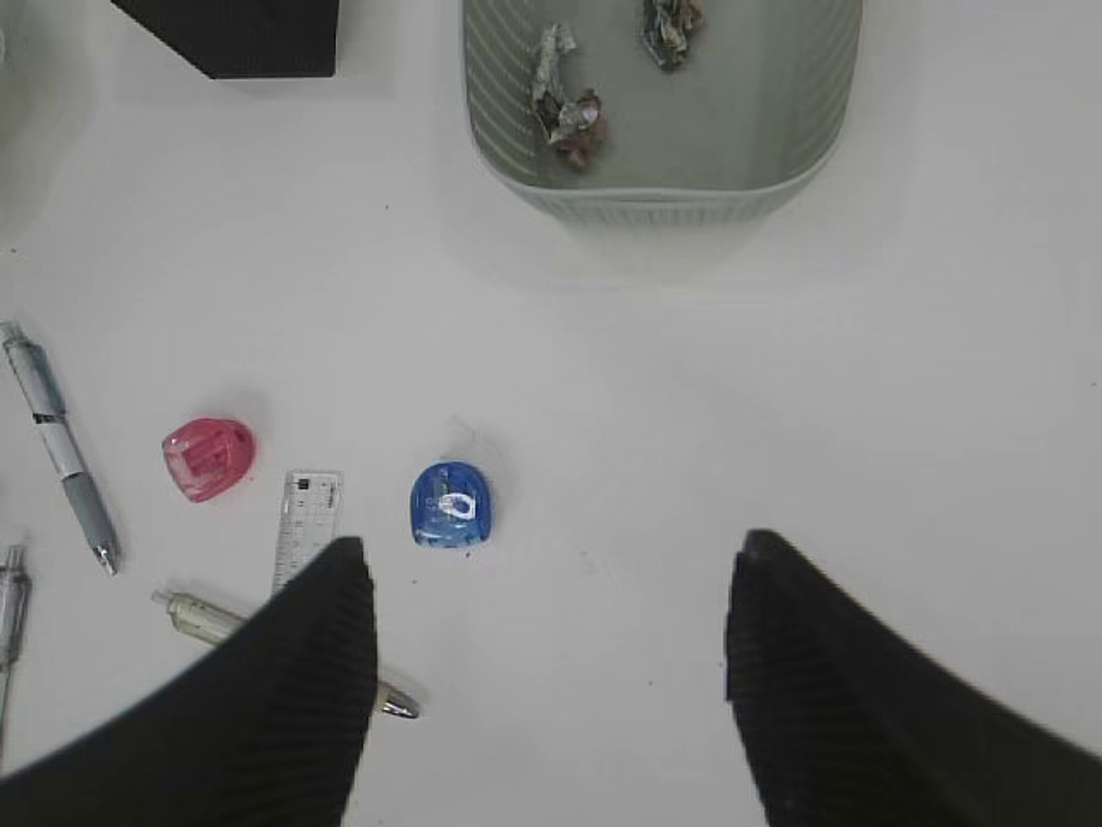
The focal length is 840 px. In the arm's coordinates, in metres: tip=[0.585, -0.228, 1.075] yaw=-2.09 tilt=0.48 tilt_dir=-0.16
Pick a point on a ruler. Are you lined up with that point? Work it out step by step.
Ruler: at (312, 491)
Spot straight below the gripper: (644, 444)
Gap right in the picture ≈ -0.168 m
Gap up in the picture ≈ -0.024 m
Picture right, in the arm's axes = (cos(yaw), sin(yaw)) = (cos(-2.09), sin(-2.09)) = (-0.496, -0.868)
Picture up, in the arm's axes = (-sin(yaw), cos(yaw)) = (0.868, -0.496)
Move = gap right * picture right + gap up * picture up = -0.168 * (-0.496, -0.868) + (-0.024) * (0.868, -0.496) = (0.062, 0.158) m
Goal = tip + move = (0.585, -0.228) + (0.062, 0.158) = (0.647, -0.070) m
Distance to move = sqrt(0.062^2 + 0.158^2) = 0.170 m
Lined up (within 0.02 m)? 0.170 >= 0.02, so no
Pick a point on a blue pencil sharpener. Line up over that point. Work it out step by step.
Blue pencil sharpener: at (450, 500)
Spot straight below the gripper: (644, 444)
Gap right in the picture ≈ -0.091 m
Gap up in the picture ≈ -0.026 m
Picture right, in the arm's axes = (cos(yaw), sin(yaw)) = (cos(-2.09), sin(-2.09)) = (-0.496, -0.868)
Picture up, in the arm's axes = (-sin(yaw), cos(yaw)) = (0.868, -0.496)
Move = gap right * picture right + gap up * picture up = -0.091 * (-0.496, -0.868) + (-0.026) * (0.868, -0.496) = (0.023, 0.092) m
Goal = tip + move = (0.585, -0.228) + (0.023, 0.092) = (0.608, -0.136) m
Distance to move = sqrt(0.023^2 + 0.092^2) = 0.095 m
Lined up before moving (within 0.02 m)? 0.095 >= 0.02, so no
